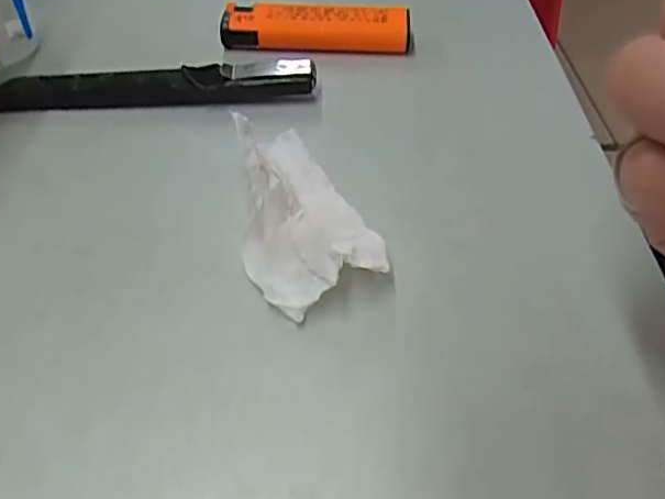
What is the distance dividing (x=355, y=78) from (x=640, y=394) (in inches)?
6.39

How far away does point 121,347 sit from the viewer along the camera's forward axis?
177mm

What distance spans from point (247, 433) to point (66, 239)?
0.092 meters

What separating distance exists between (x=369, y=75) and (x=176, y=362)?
150 millimetres

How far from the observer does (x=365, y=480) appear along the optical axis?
0.153m

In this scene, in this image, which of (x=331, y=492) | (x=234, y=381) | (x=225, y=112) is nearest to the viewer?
(x=331, y=492)

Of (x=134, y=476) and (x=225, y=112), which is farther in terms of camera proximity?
(x=225, y=112)

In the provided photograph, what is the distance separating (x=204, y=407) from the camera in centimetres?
16.5

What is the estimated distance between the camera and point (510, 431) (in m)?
0.164

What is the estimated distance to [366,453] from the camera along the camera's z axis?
6.21 inches

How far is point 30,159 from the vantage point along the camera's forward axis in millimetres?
231

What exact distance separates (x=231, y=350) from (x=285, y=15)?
0.524 ft

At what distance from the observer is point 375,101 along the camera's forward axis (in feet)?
0.861

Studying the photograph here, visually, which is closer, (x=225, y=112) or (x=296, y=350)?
(x=296, y=350)

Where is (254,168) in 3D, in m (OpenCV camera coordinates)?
(-0.023, -0.024, 0.196)

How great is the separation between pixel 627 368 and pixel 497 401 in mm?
36

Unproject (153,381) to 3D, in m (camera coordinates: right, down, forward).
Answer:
(-0.046, 0.034, 0.170)

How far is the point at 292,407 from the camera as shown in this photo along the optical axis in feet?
0.543

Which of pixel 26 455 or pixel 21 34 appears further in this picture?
pixel 21 34

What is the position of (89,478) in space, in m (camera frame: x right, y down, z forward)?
(-0.055, 0.052, 0.152)

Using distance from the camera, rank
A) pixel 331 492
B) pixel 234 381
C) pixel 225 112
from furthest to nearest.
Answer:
pixel 225 112, pixel 234 381, pixel 331 492

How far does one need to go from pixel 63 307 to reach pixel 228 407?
0.059 metres

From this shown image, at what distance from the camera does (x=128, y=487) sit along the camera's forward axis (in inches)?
5.96
